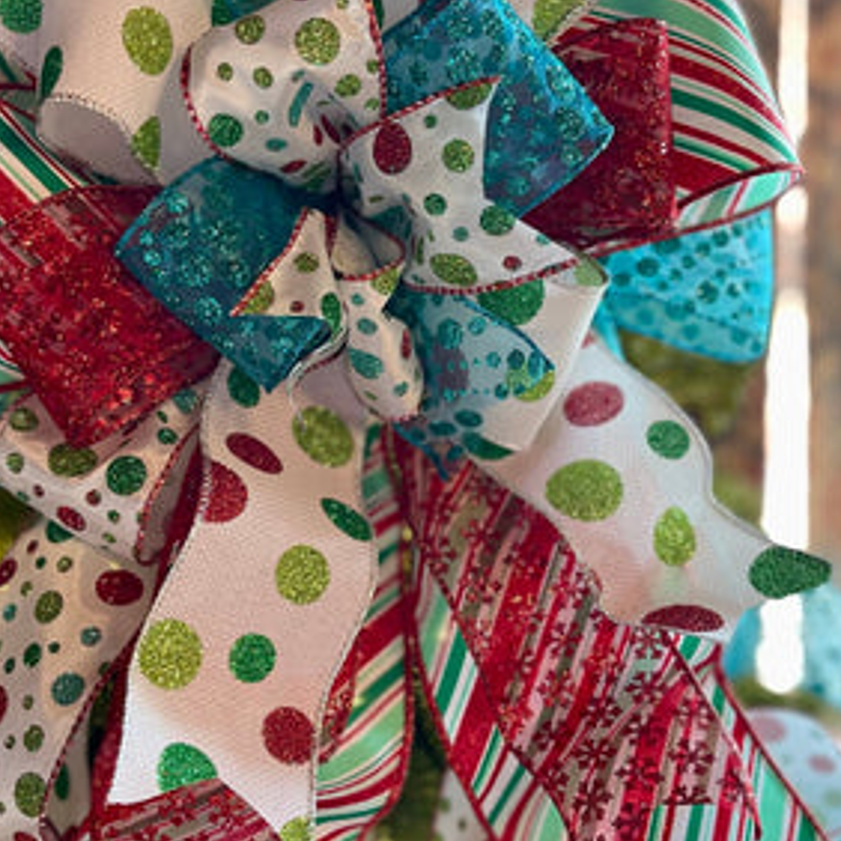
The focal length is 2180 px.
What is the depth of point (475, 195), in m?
0.783
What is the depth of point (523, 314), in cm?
82.2
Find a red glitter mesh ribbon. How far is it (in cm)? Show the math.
Location: (571, 675)
Edge pixels: (410, 454), (663, 806)
Apparent size = √((663 − 410)² + (806 − 454)²) = 433 px
Actual size ≈ 16.8 cm
Distance from the camera = focal length × actual size / apparent size = 2180 × 16.8 / 433 = 84.6 cm
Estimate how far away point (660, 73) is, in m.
0.810
